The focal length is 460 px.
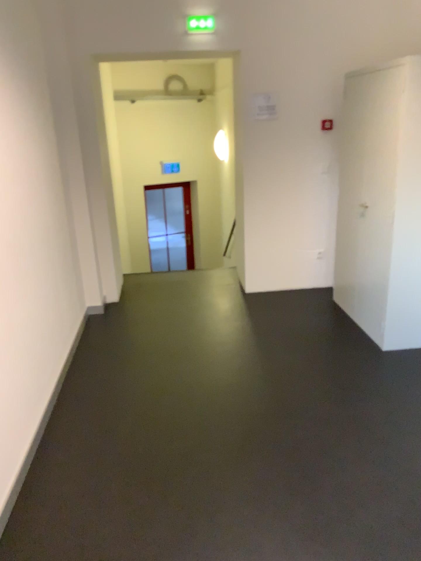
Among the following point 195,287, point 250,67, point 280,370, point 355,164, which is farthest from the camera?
point 195,287

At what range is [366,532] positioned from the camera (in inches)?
72.0

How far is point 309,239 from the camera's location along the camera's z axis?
4.38m

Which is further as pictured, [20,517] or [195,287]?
[195,287]

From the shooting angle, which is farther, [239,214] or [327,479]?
[239,214]

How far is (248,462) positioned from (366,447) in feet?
2.00

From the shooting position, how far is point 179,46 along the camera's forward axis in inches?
147

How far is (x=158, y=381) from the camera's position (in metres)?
2.96

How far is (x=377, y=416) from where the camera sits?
2.53 metres

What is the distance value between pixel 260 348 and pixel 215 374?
0.49 m

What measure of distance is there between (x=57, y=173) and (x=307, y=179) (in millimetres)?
2179

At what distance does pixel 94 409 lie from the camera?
8.79 ft

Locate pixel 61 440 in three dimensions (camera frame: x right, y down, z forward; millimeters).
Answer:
(-781, 877, 2418)

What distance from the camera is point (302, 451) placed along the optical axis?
2.29m

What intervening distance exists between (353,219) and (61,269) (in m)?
2.25

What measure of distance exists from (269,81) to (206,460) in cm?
307

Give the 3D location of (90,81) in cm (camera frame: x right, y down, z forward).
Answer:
(-98, -159, 377)

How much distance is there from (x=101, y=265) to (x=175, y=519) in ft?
8.53

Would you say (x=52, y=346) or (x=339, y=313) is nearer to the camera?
(x=52, y=346)

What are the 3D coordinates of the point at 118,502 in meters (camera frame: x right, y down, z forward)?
(-0.40, 1.00, 2.02)

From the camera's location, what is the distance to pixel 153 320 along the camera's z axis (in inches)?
154

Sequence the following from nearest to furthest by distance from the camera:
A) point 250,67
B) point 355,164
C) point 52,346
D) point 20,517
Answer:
point 20,517 < point 52,346 < point 355,164 < point 250,67

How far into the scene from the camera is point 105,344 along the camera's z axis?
3.50 meters
